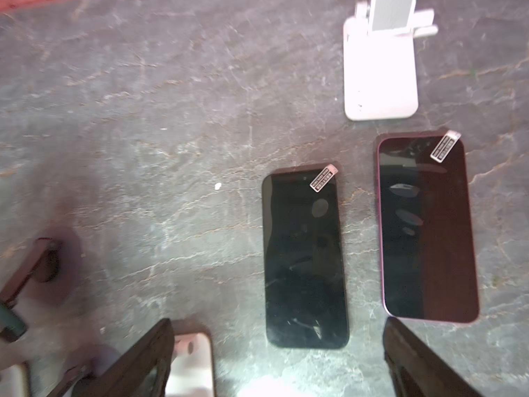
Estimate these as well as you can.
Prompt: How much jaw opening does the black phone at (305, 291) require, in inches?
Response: 2.8 in, roughly.

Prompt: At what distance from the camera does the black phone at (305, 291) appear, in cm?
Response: Maybe 20.9 cm.

